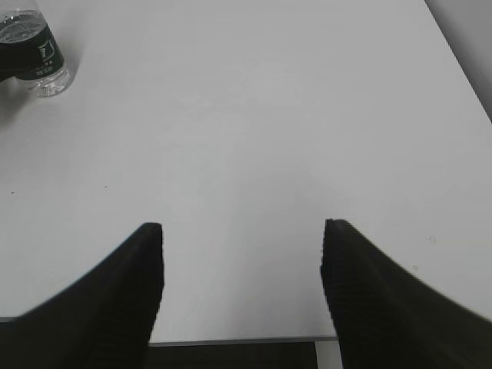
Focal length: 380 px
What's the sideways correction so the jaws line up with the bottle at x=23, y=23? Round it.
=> left: 9 in
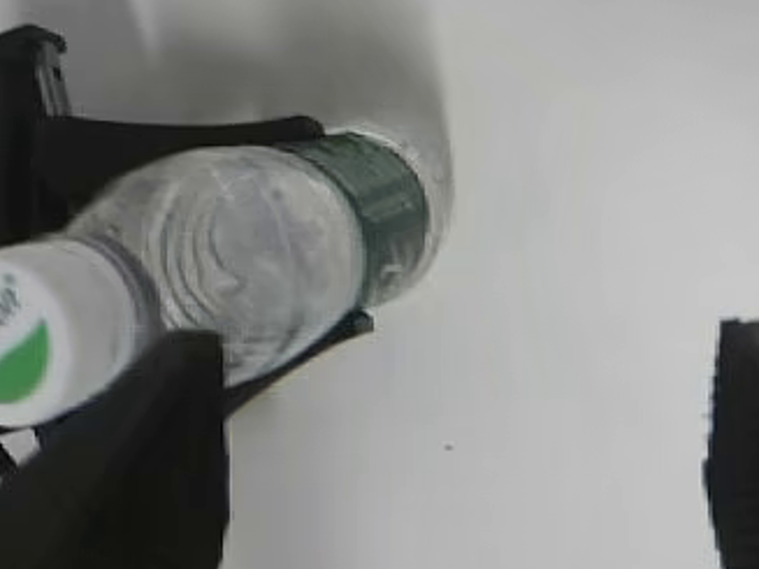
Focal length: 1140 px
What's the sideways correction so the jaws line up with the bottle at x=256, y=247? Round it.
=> left: 2 in
